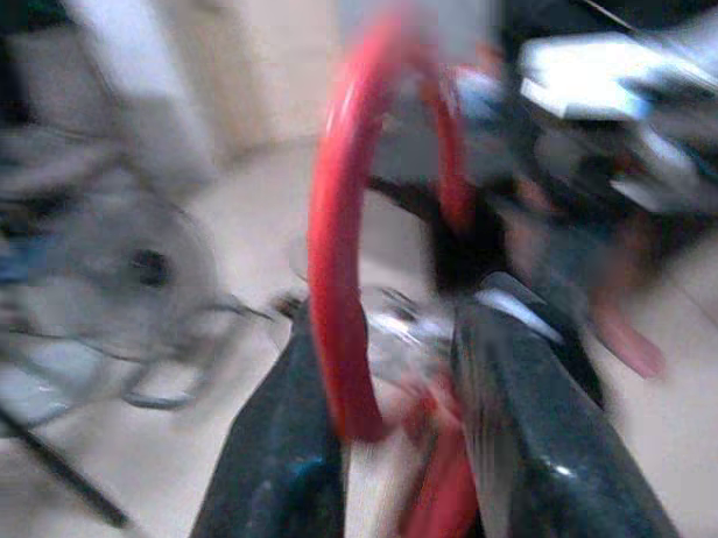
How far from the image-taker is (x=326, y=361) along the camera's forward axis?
0.06 m

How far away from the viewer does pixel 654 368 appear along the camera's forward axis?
1029 mm

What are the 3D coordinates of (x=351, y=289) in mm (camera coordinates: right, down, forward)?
(-1, 3, 62)

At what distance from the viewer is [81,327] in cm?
104.3

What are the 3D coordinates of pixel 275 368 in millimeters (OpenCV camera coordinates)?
(-12, 14, 65)

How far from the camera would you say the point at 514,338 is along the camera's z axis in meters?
0.07

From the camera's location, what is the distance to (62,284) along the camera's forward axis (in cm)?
102.6

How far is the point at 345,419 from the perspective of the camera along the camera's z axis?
0.204ft

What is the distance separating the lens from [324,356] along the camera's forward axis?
6.2 cm

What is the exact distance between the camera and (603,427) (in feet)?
0.20

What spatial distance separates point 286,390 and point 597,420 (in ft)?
0.13
